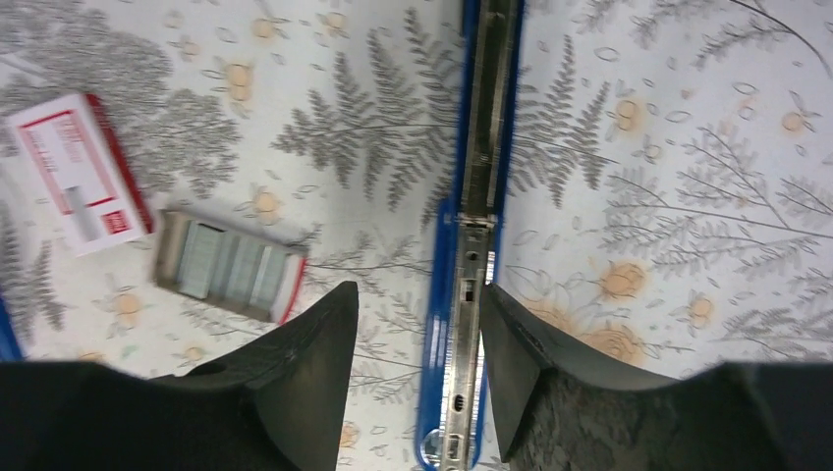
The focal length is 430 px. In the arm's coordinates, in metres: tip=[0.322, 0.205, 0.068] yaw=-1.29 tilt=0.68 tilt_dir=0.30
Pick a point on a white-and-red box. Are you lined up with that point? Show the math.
White-and-red box: at (62, 131)
Where the gripper would land if lowered straight down: (422, 252)
Error right in the image ~ -0.162 m
Error up in the image ~ 0.060 m
Image right, in the arm's axes = (cos(yaw), sin(yaw)) = (cos(-1.29), sin(-1.29)) = (0.277, -0.961)
Image up, in the arm's axes = (-sin(yaw), cos(yaw)) = (0.961, 0.277)
Move = error right * image right + error up * image up = -0.162 * (0.277, -0.961) + 0.060 * (0.961, 0.277) = (0.013, 0.172) m
Target = tip + move = (0.322, 0.205) + (0.013, 0.172) = (0.335, 0.377) m
Length of the move = sqrt(0.013**2 + 0.172**2) = 0.172 m
Lined up (within 0.02 m)? 0.172 >= 0.02, so no
